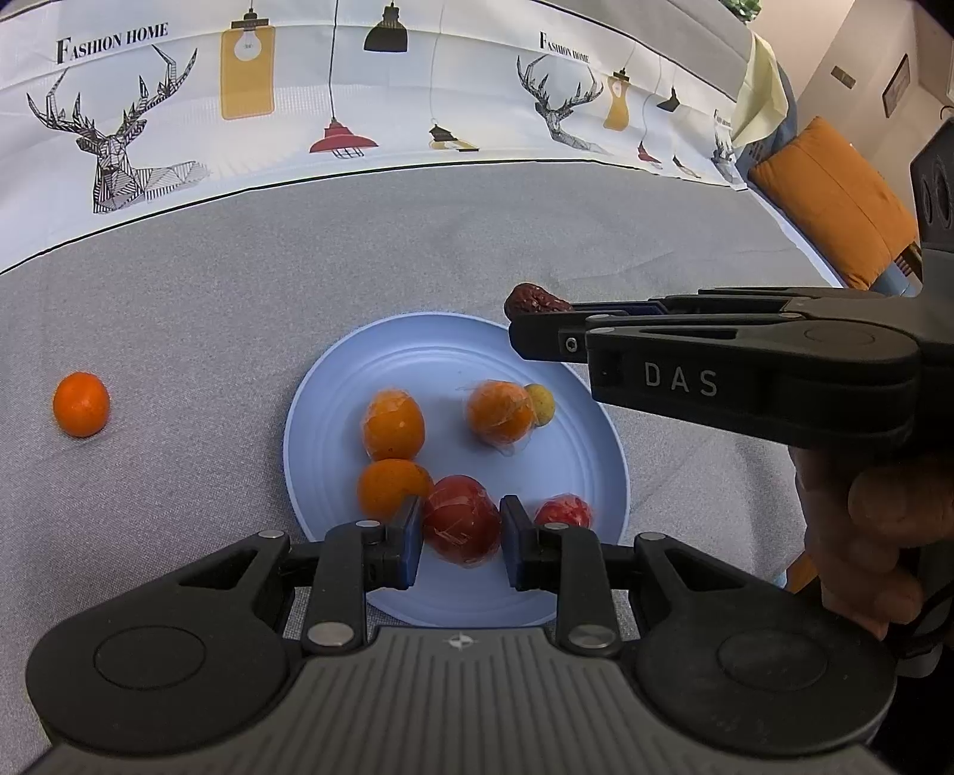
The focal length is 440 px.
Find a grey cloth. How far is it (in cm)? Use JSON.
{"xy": [203, 310], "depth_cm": 25.9}
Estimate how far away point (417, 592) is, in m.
0.196
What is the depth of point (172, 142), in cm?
32.0
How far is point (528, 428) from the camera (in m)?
0.255
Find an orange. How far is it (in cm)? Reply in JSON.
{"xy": [386, 483], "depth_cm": 19.9}
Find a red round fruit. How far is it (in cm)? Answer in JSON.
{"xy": [462, 517], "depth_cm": 13.8}
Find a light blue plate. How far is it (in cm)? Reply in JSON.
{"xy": [435, 356], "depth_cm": 28.4}
